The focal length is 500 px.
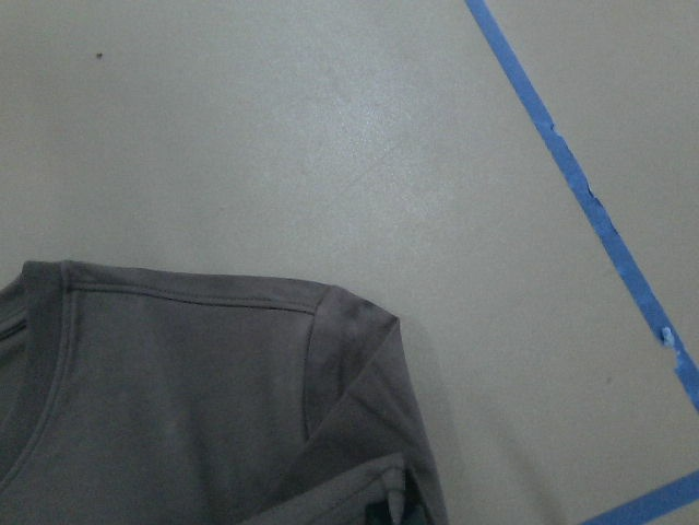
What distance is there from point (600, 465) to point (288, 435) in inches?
5.39

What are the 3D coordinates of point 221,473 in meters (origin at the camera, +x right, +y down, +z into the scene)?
(-0.058, 0.094, 0.224)

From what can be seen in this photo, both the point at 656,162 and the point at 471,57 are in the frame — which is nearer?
the point at 656,162

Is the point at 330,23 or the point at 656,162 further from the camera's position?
the point at 330,23

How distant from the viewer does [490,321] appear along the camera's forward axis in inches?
9.46

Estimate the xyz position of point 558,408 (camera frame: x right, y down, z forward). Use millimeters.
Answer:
(93, 66, 227)

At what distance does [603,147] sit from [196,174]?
0.21 m

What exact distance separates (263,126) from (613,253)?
192 mm

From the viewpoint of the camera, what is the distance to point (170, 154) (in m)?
0.28

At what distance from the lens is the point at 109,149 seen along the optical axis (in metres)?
0.28

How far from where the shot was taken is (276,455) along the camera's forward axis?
0.739 feet

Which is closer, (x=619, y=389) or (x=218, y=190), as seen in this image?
(x=619, y=389)

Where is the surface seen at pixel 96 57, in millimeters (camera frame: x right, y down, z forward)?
(-150, -120, 298)

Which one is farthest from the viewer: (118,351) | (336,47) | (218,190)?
(336,47)

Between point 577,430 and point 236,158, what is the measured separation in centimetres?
21.4

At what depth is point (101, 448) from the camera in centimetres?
23.0

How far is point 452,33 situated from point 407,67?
0.03 metres

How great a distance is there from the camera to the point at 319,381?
23.4 cm

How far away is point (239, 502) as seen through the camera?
0.22 m

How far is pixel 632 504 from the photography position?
0.701 ft

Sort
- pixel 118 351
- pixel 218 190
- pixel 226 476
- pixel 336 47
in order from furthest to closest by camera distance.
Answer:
pixel 336 47, pixel 218 190, pixel 118 351, pixel 226 476

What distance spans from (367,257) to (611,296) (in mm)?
118

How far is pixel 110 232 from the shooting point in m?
0.26
